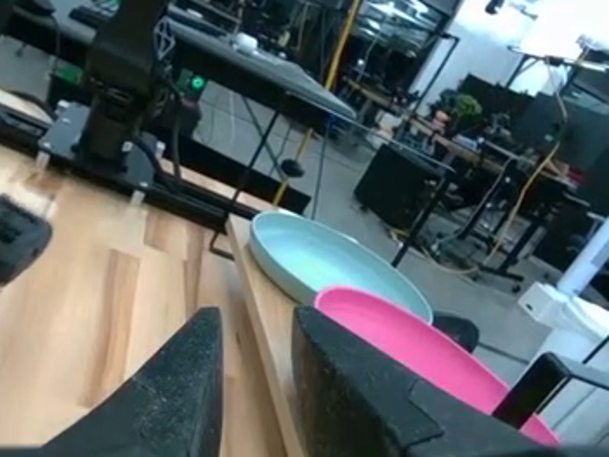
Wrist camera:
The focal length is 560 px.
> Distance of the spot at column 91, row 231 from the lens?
roughly 48.9 cm
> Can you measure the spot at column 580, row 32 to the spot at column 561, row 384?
roughly 530.0 cm
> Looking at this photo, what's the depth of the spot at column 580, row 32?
roughly 481.4 cm
